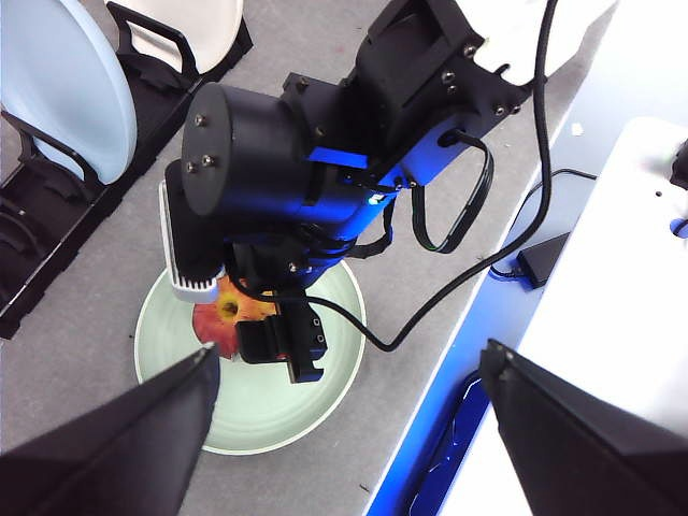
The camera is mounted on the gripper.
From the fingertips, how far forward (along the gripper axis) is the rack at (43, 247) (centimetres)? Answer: 32.8
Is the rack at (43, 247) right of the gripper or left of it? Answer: left
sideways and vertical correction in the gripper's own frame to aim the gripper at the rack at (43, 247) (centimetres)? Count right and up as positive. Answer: -29.4, -8.2
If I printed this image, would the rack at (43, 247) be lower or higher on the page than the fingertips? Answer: higher
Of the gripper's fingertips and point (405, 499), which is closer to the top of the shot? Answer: the gripper's fingertips
